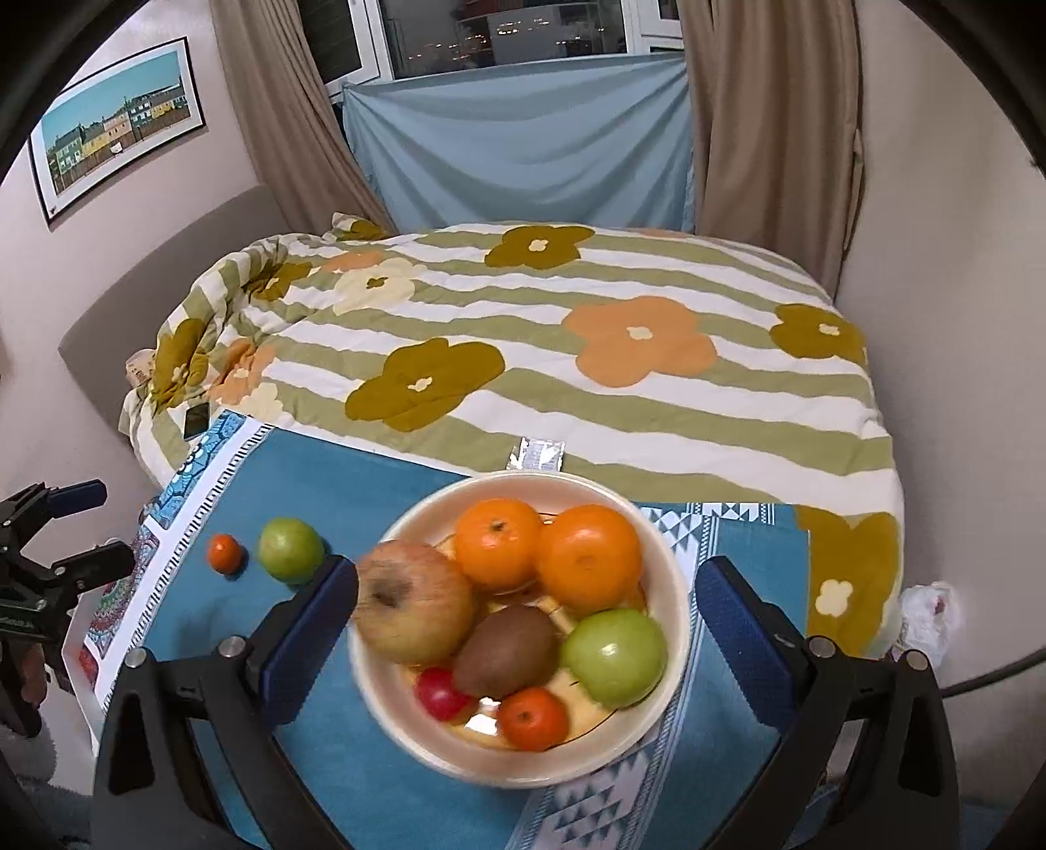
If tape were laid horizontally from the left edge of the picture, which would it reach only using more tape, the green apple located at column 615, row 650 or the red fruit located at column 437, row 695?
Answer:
the green apple
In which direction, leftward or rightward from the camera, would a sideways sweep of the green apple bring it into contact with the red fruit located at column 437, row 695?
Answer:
leftward
